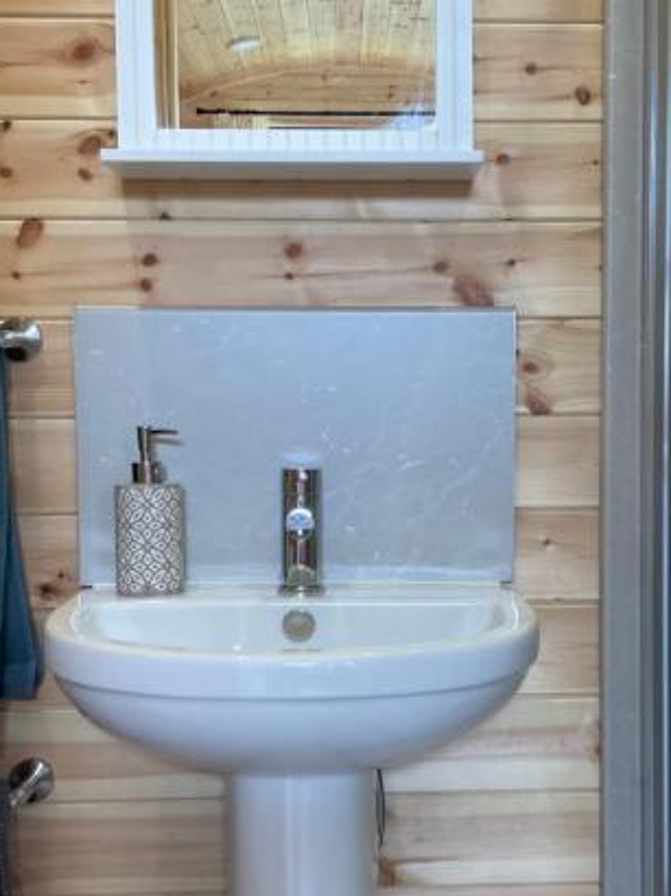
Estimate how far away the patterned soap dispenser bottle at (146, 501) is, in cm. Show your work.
Edges: (147, 425), (152, 597)
Physical size ≈ 21.0 cm
Apparent size = sqrt((152 - 147)^2 + (597 - 425)^2) = 172 px
Focal length ≈ 1130 px
Depth = focal length * physical size / apparent size = 1130 * 21.0 / 172 = 138.0 cm
